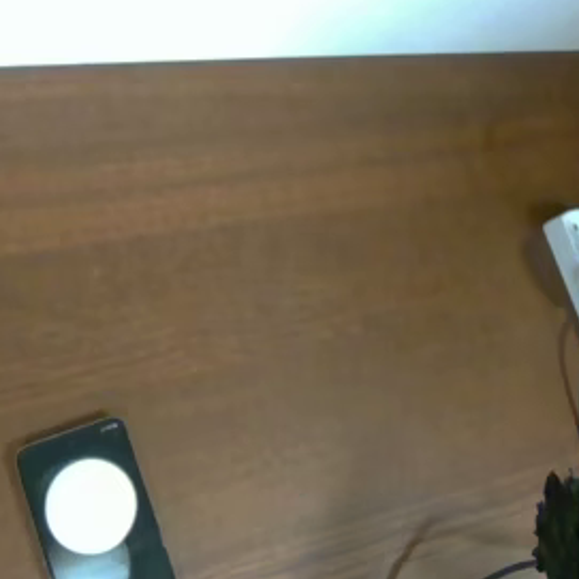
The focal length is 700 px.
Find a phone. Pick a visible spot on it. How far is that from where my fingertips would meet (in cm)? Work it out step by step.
Where the fingertips would meet: at (225, 510), depth: about 9.5 cm
Phone: at (99, 539), depth: about 42.6 cm
Forward = object depth - fingertip depth = 42.6 - 9.5 = 33.1 cm
Right of the fingertips: about -8.1 cm
Down from the fingertips: about 13.5 cm
Straight-line distance = sqrt(forward^2 + right^2 + down^2) = sqrt(33.1^2 + (-8.1)^2 + 13.5^2) = 36.7 cm
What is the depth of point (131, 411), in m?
0.467
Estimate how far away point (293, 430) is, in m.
0.503
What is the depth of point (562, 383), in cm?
60.7
